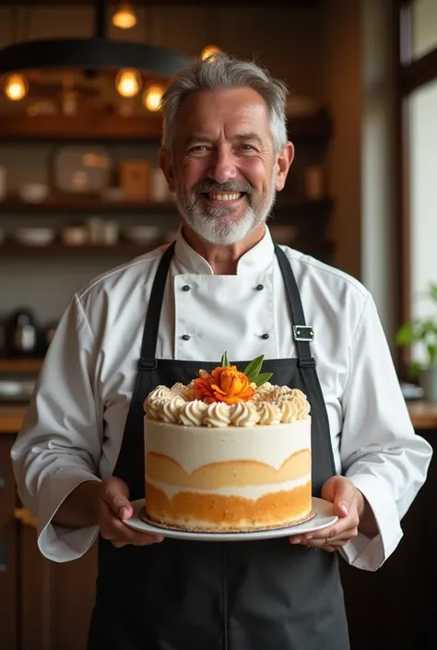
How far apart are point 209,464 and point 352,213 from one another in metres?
3.99

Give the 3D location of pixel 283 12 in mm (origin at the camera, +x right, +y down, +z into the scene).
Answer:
(440, -2115, 6188)

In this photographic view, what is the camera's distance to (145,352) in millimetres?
1763

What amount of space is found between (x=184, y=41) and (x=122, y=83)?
265 centimetres

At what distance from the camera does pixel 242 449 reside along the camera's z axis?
4.59 ft

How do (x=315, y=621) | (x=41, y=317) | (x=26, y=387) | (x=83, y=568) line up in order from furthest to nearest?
(x=41, y=317)
(x=26, y=387)
(x=83, y=568)
(x=315, y=621)

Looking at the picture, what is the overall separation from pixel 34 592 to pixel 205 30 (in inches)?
167

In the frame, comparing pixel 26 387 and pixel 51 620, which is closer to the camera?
pixel 51 620

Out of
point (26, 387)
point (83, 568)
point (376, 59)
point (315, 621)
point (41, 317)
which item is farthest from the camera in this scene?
point (41, 317)

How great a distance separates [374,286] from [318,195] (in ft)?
3.38

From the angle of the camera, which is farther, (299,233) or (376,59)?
(299,233)

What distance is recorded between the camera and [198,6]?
614 centimetres

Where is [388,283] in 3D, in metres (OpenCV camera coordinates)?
(0.94, -0.23, 5.04)

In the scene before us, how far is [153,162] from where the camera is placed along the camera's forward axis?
6172 millimetres

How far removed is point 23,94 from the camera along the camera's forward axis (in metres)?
3.72

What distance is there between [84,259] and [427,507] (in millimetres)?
3553

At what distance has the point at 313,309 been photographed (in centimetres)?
183

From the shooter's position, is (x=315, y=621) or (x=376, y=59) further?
(x=376, y=59)

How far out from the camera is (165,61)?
3258 mm

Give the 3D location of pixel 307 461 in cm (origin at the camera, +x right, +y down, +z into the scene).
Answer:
(14, 22, 149)

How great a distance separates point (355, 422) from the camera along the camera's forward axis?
1.77 m

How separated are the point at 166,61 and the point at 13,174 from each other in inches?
123

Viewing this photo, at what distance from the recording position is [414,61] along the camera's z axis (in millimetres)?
4816
